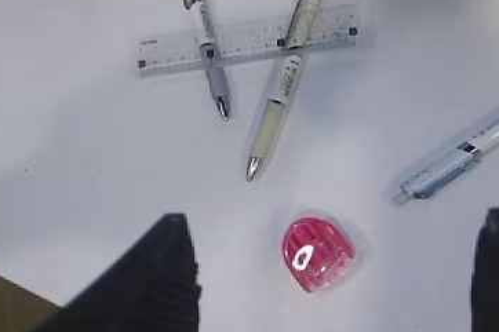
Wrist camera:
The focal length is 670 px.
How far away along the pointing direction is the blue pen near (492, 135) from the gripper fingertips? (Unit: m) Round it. 0.26 m
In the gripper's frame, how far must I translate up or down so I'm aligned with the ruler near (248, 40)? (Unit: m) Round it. down by 0.09 m
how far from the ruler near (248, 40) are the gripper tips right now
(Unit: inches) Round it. 14 in
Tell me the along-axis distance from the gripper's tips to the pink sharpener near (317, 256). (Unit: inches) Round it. 9 in
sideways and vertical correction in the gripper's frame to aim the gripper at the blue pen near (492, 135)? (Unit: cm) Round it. right by 10 cm / down by 12 cm
